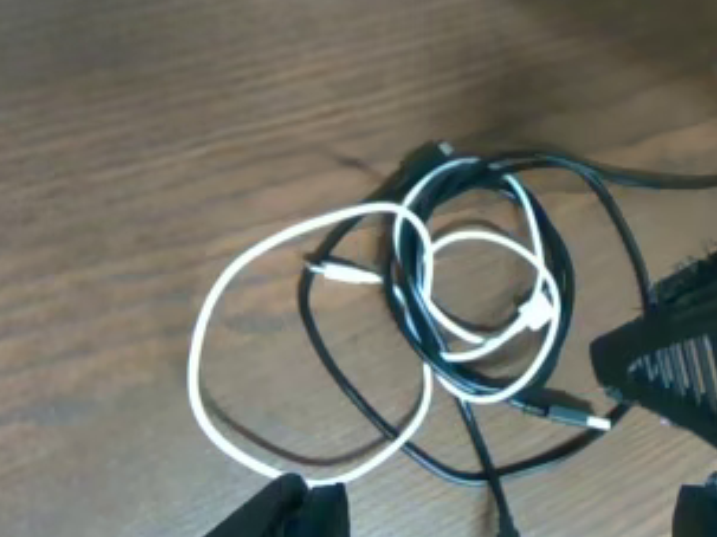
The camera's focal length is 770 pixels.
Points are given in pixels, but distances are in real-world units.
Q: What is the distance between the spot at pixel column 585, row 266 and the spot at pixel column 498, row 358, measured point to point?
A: 6.8 cm
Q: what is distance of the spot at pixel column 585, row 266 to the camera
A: 38.3 cm
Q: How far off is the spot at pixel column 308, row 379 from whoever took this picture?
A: 34.9 cm
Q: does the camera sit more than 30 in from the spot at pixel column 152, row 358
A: no
